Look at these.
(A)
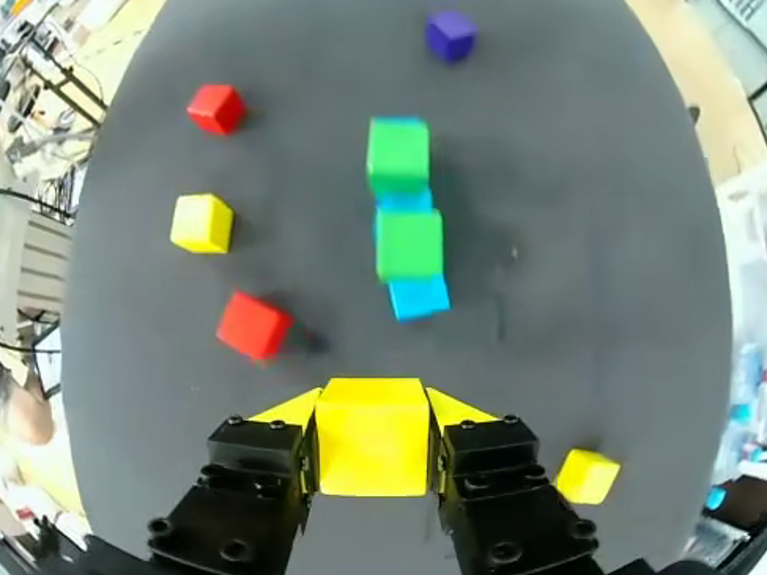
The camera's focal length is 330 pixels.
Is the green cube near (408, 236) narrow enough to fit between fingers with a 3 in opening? Yes.
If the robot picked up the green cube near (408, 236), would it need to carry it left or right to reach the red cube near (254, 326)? left
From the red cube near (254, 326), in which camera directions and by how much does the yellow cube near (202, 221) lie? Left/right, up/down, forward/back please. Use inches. left: 1.6, then up: 2.4, then forward: 0.4
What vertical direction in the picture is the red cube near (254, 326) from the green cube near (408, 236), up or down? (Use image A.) down
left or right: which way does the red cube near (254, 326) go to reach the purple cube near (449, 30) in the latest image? right
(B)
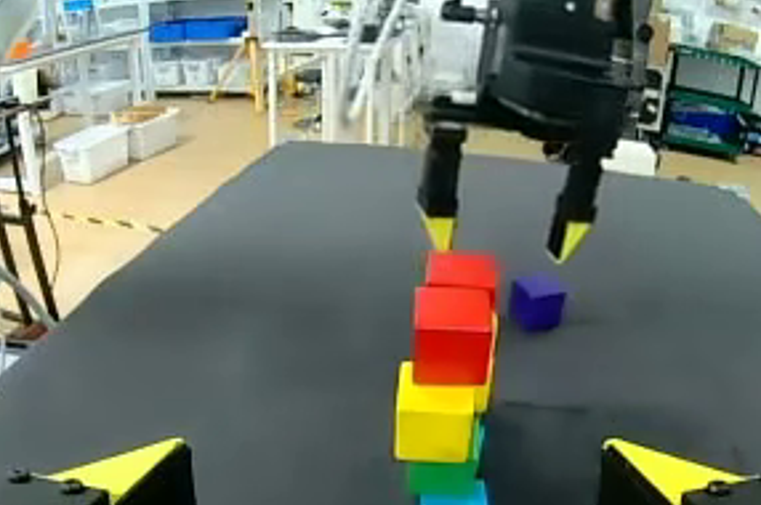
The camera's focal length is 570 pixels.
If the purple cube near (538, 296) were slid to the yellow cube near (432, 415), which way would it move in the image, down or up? down
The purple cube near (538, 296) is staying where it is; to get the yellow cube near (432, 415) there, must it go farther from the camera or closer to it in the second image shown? farther
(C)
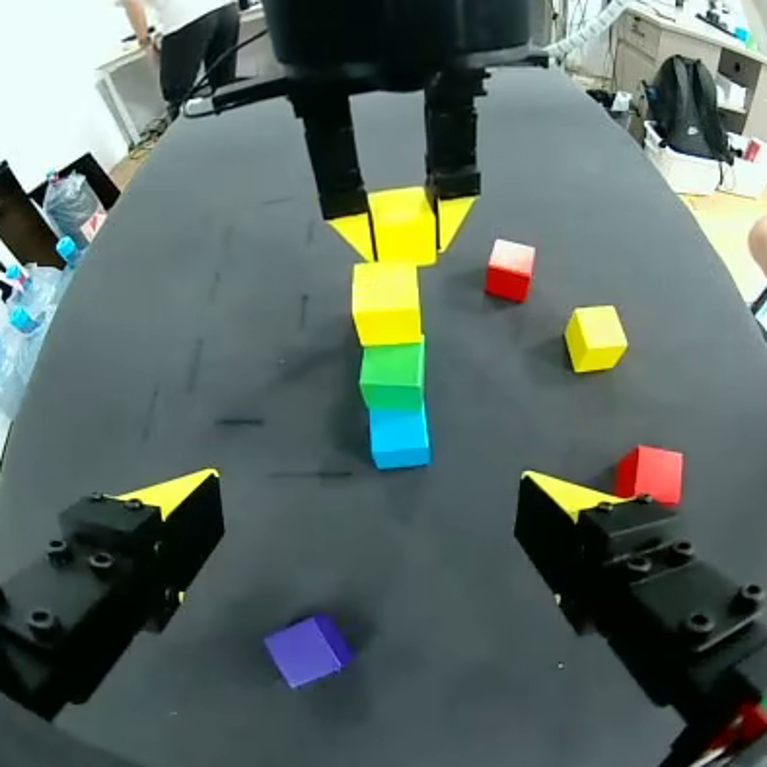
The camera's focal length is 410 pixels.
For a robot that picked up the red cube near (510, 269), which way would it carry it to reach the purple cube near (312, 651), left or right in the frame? left
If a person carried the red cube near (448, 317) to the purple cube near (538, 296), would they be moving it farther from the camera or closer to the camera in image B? farther
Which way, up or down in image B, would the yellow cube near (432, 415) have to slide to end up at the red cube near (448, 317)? up
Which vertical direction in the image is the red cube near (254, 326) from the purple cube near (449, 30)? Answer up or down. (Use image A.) down
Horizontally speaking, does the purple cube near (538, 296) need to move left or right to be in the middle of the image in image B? left
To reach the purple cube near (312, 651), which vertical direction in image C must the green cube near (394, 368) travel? down
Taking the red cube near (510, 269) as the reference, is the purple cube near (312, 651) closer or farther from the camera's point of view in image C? closer
